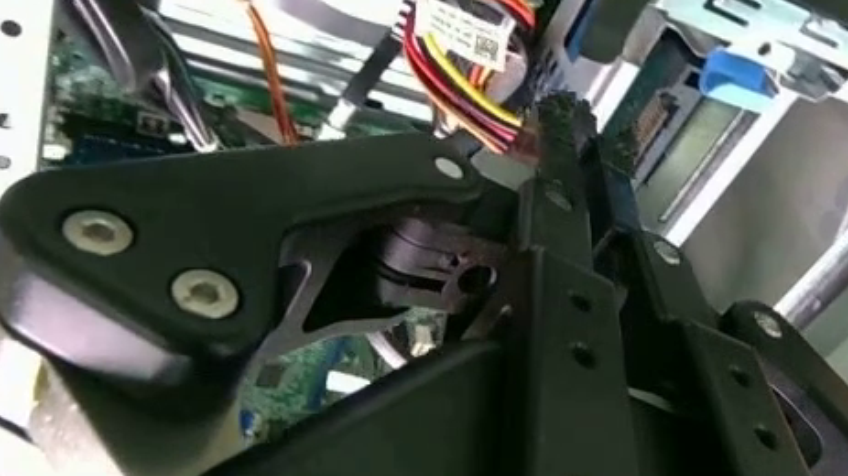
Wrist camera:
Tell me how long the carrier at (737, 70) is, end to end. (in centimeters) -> 1.8 centimeters
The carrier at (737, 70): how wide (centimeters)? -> 1.1 centimeters
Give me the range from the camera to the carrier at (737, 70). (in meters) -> 0.166 meters
